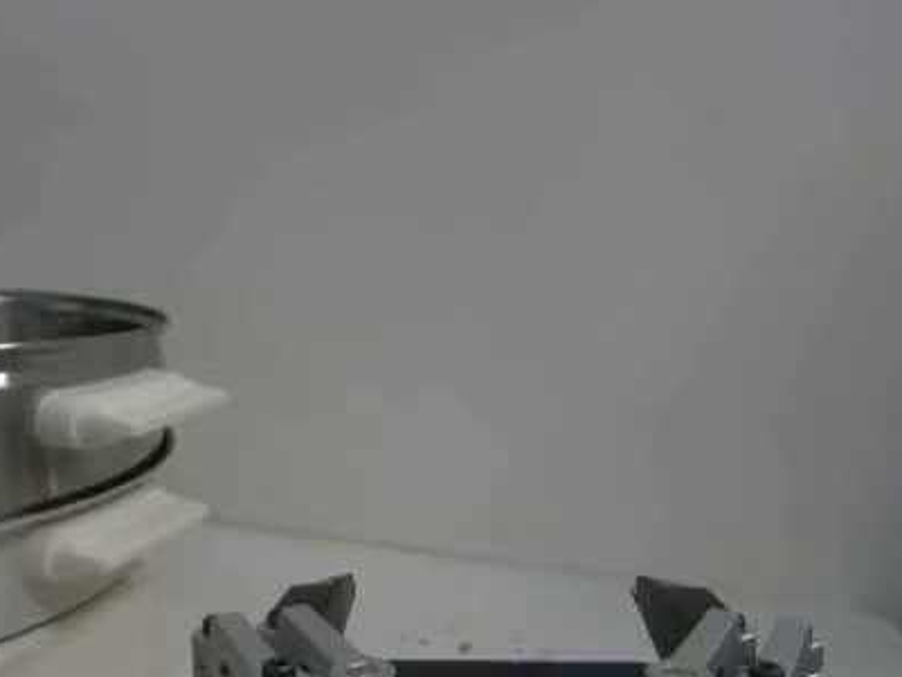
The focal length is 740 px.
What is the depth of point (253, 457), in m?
0.683
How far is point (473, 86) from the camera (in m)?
0.582
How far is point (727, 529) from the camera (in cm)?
62.7
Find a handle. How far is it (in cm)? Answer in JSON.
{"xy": [91, 414], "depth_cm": 30.5}
